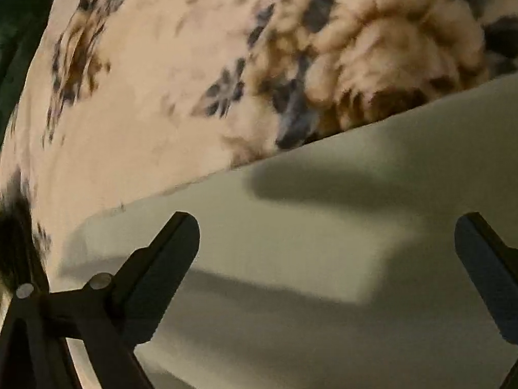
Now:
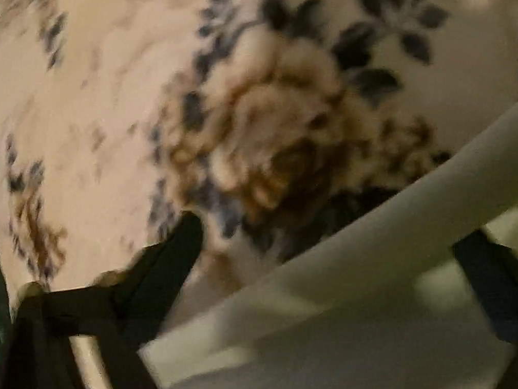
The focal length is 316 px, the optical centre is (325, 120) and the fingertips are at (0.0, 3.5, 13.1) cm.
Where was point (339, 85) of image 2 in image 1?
[477, 61]
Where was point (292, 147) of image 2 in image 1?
[403, 93]
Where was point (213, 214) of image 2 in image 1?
[283, 115]
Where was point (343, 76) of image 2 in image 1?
[485, 56]
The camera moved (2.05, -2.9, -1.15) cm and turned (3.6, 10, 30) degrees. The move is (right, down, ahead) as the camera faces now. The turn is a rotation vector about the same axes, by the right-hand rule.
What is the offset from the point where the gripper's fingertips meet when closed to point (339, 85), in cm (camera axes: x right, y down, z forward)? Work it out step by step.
Same point in image 1: (477, 61)
Lens distortion: too large to triangulate
Estimated depth ≈ 16.3 cm
Right of the camera = (x - centre x) × depth / focal length = (339 - 325) × 16.3 / 316 = 0.7 cm
Down from the camera = (y - centre y) × depth / focal length = (85 - 120) × 16.3 / 316 = -1.8 cm
From the fingertips = (right, down, depth) - fingertips = (0.7, -1.8, 16.3) - (0.0, 3.5, 13.1) = (0.7, -5.3, 3.2) cm
Would the fingertips close on that exact spot? no
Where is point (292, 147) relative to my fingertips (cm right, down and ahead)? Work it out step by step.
Same point in image 1: (403, 93)
Lens distortion: small
Corrected for the turn = (403, 93) rotated by (-3.6, -10, -30) degrees = (330, 92)
Disparity in y = 92 - 147 = -55 px
Pixels from centre = 92 - 120 = -28 px
Depth = (focal length × move down - pixels from centre × move ahead) / disparity = (316 × (-2.9) - (-28) × (-1.15)) / (-55) = (-916.4 - 32.2) / (-55) = -948.6 / (-55) = 17.2 cm
Right of the camera = (x - centre x) × depth / focal length = (292 - 325) × 17.2 / 316 = -1.8 cm
Down from the camera = (y - centre y) × depth / focal length = (147 - 120) × 17.2 / 316 = 1.5 cm
From the fingertips = (right, down, depth) - fingertips = (-1.8, 1.5, 17.2) - (0.0, 3.5, 13.1) = (-1.8, -2.0, 4.1) cm
Would the fingertips close on that exact spot? no
